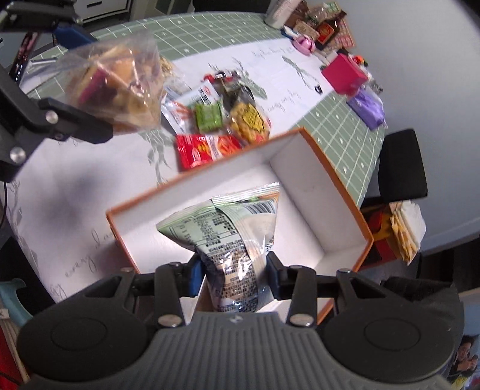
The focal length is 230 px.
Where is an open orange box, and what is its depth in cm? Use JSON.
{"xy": [320, 195], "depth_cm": 32.7}
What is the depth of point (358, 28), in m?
0.666
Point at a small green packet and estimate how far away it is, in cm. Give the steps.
Location: (208, 117)
Endpoints: (195, 119), (222, 116)
Apparent size = √((222 - 195)² + (119 - 116)²) = 27 px
True size ≈ 4.4 cm
Depth = focal length × true size / apparent size = 230 × 4.4 / 27 = 37.5 cm
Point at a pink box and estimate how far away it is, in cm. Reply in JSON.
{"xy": [343, 73], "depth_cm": 63.3}
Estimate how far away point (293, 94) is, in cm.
54.3
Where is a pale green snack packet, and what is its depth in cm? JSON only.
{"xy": [228, 237], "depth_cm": 12.4}
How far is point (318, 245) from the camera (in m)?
0.383
